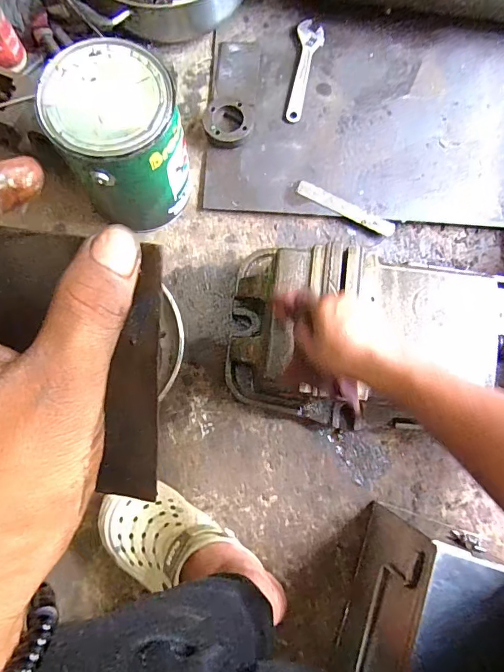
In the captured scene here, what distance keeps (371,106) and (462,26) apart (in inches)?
10.07

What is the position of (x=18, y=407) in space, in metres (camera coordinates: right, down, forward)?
(-0.059, 0.018, 0.110)

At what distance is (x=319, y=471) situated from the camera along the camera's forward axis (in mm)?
660

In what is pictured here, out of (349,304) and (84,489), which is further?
(349,304)

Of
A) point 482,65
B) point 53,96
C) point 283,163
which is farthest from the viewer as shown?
point 482,65

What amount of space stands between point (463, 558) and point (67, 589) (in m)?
0.542

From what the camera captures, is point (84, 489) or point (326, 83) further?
point (326, 83)

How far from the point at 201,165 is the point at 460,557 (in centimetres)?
66.2

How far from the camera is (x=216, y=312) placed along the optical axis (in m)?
0.702

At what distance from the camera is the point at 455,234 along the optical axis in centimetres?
74.3

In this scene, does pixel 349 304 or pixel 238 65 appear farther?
pixel 238 65

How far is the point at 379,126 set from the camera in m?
0.773

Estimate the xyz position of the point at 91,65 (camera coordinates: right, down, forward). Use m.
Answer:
(-0.198, -0.333, 0.538)

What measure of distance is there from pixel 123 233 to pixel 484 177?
2.652ft

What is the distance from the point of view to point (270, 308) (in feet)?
1.870

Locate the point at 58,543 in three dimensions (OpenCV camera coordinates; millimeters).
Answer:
(-51, 54, 115)

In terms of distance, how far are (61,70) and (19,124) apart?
18.9cm

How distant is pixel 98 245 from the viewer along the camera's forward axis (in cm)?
13.4

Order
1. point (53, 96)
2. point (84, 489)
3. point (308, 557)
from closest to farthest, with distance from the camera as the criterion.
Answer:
1. point (84, 489)
2. point (53, 96)
3. point (308, 557)

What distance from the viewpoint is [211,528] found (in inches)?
22.78

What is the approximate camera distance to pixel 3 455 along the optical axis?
0.105 metres

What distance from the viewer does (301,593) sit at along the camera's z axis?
629 mm

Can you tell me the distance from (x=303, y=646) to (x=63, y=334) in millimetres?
677
